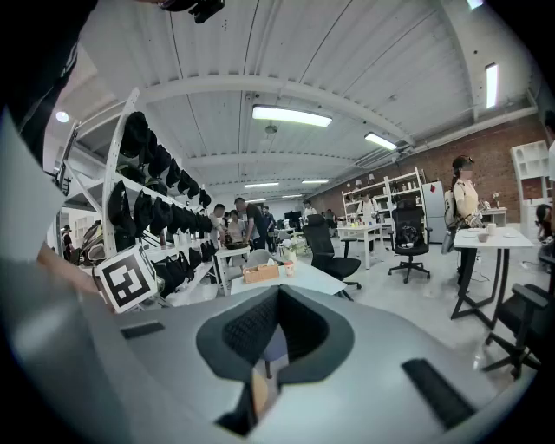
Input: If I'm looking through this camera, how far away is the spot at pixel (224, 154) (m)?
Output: 2.86 meters
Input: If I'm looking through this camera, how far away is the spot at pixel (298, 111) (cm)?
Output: 145 centimeters
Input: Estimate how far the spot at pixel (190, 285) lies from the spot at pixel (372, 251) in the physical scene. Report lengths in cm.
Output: 353 centimeters
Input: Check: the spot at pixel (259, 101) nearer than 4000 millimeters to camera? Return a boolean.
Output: True
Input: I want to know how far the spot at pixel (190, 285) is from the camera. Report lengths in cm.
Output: 107 centimeters
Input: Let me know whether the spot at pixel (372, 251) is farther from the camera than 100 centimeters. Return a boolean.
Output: True
